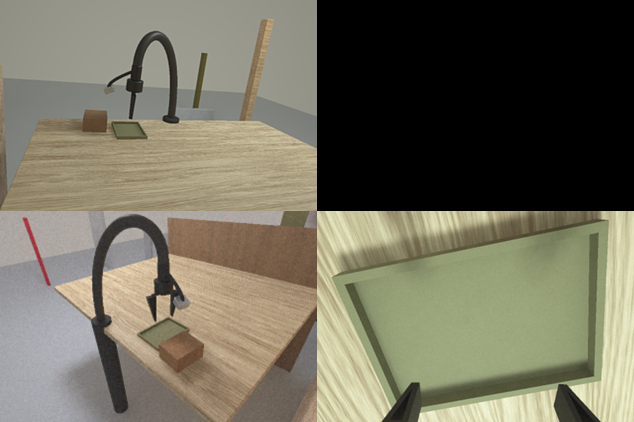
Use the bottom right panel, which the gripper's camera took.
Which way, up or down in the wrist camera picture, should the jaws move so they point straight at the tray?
up

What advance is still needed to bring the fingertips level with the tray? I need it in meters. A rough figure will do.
about 0.07 m

